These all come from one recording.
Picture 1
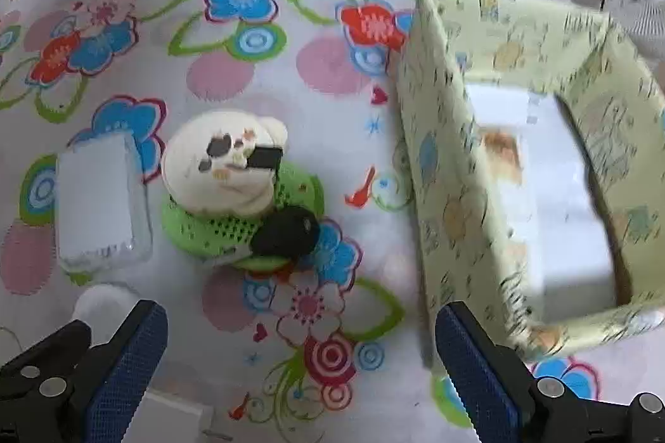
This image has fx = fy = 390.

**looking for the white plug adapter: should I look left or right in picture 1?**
left

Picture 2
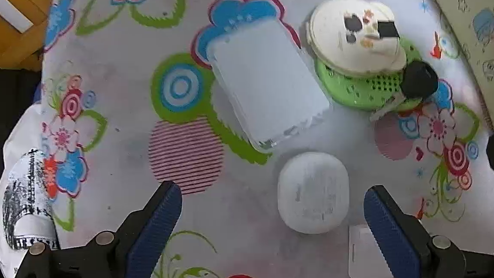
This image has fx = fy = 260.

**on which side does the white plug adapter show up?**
right

